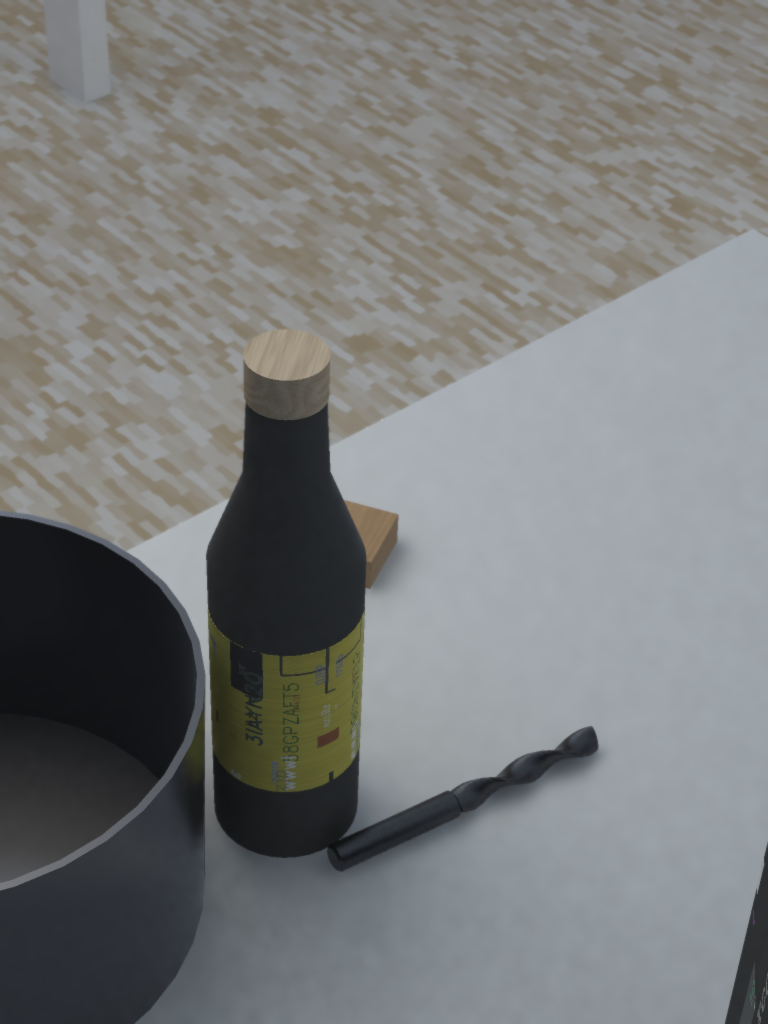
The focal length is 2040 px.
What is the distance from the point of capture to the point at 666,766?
87.4cm

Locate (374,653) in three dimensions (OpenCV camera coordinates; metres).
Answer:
(-0.004, 0.064, 0.921)

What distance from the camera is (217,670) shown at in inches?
30.69

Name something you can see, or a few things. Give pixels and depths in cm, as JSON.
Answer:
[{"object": "bottle", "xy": [286, 616], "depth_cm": 74.1}]

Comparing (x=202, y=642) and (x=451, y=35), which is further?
(x=451, y=35)

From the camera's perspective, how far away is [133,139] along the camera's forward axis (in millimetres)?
2682

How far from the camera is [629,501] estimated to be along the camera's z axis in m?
1.008

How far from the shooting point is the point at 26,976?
70.2cm

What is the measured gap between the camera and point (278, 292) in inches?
95.42

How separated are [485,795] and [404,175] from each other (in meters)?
1.868

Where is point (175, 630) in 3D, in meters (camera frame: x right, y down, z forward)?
(-0.080, 0.045, 0.780)

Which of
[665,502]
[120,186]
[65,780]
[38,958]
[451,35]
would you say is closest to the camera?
[38,958]

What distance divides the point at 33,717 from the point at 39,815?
5.6 cm

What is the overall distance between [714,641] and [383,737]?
0.165 metres

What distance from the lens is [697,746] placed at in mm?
884

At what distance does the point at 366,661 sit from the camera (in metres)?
0.917

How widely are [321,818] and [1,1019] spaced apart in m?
0.162

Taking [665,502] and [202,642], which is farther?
[665,502]
